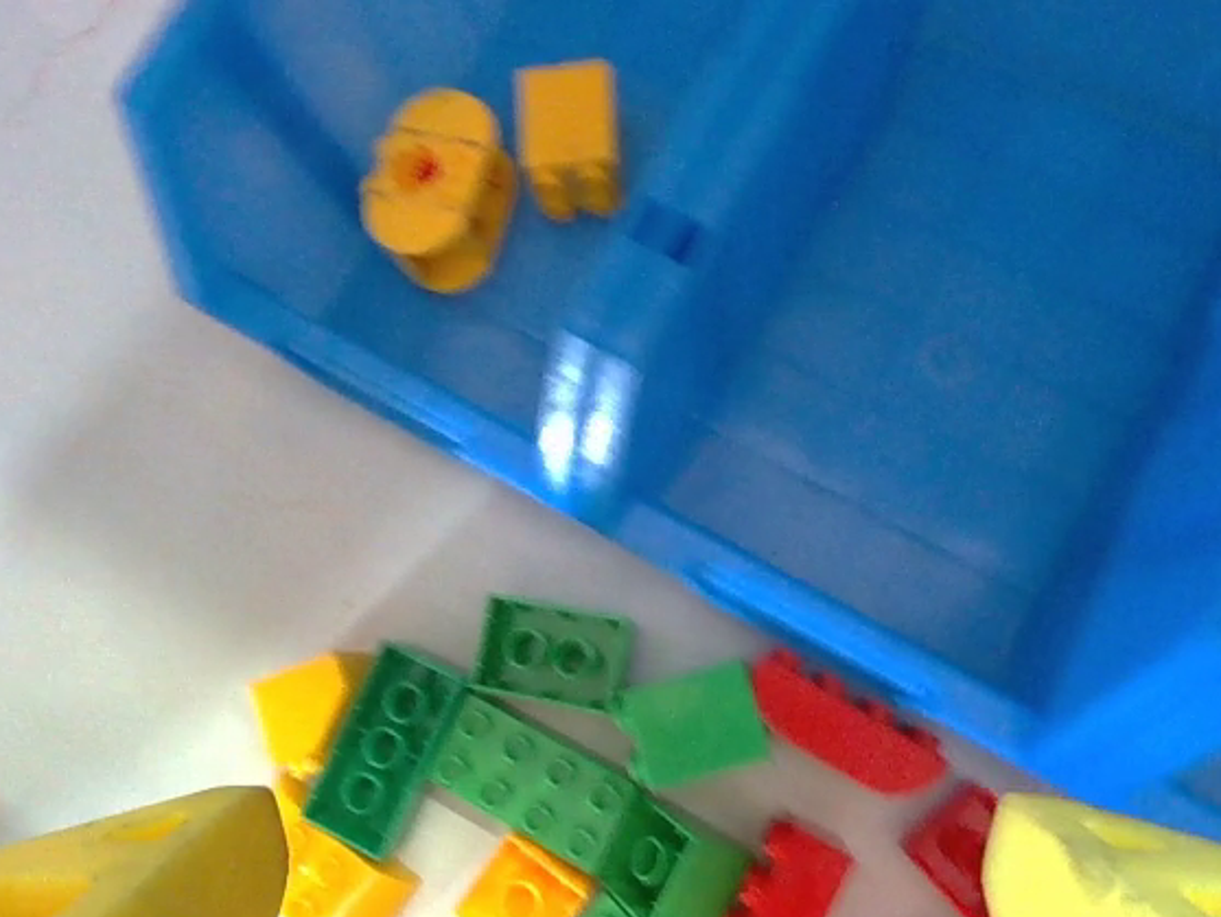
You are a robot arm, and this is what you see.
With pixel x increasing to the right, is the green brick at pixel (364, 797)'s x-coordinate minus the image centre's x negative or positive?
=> negative
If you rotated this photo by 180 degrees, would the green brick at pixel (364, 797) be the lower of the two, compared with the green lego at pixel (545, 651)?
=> no
